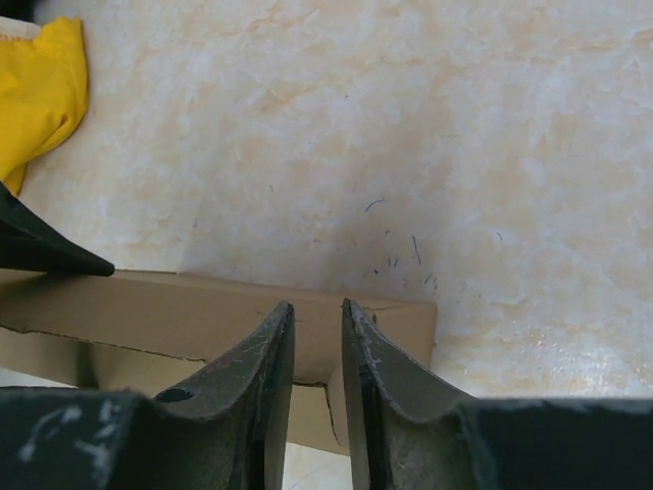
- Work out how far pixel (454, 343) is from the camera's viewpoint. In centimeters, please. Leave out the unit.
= 34.8
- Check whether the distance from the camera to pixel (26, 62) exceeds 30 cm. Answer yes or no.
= Yes.
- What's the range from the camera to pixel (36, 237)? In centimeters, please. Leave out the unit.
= 22.0
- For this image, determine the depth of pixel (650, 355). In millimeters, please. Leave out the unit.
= 301
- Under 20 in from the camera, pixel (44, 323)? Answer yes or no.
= Yes.
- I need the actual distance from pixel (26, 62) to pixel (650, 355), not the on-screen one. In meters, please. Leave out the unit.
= 0.711
